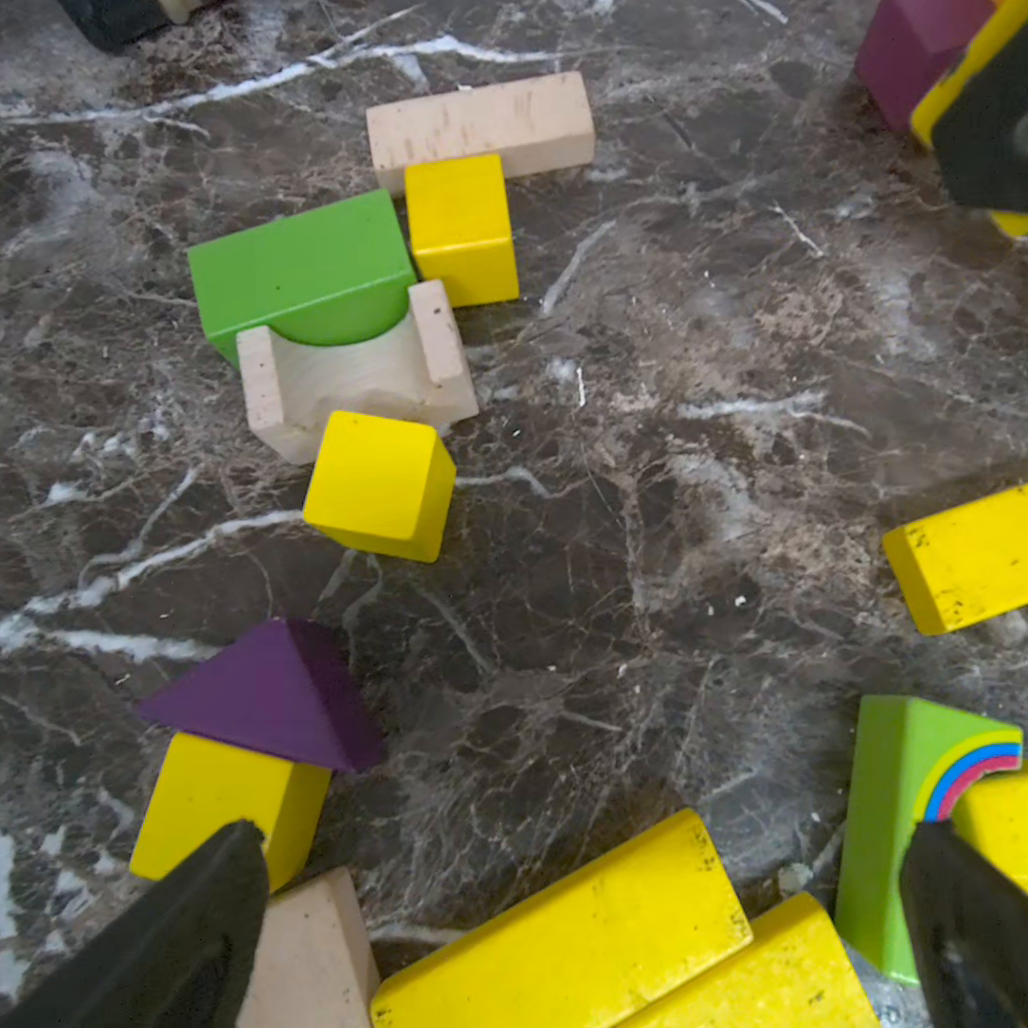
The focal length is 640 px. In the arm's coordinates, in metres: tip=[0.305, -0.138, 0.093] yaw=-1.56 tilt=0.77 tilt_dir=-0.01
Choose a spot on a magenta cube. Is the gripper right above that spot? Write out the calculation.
Magenta cube: at (932, 12)
Spot straight below the gripper: (577, 789)
Offset right in the picture ≈ 0.117 m
Offset up in the picture ≈ 0.222 m
Picture right, in the arm's axes = (cos(yaw), sin(yaw)) = (cos(-1.56), sin(-1.56)) = (0.011, -1.000)
Picture up, in the arm's axes = (-sin(yaw), cos(yaw)) = (1.000, 0.011)
Move = offset right × picture right + offset up × picture up = 0.117 × (0.011, -1.000) + 0.222 × (1.000, 0.011) = (0.223, -0.115) m
New position = tip + move = (0.305, -0.138) + (0.223, -0.115) = (0.528, -0.253) m
Distance to move = √(0.223² + (-0.115)²) = 0.251 m
Lined up (within 0.02 m)? 0.251 ≥ 0.02, so no
